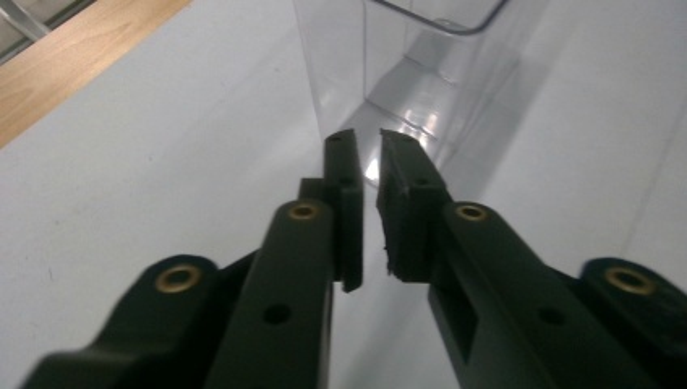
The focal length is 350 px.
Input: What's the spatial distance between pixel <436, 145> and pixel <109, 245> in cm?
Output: about 17.3 centimeters
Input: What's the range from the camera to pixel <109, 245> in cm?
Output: about 17.2 centimeters
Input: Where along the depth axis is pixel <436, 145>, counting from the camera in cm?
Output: about 18.6 centimeters
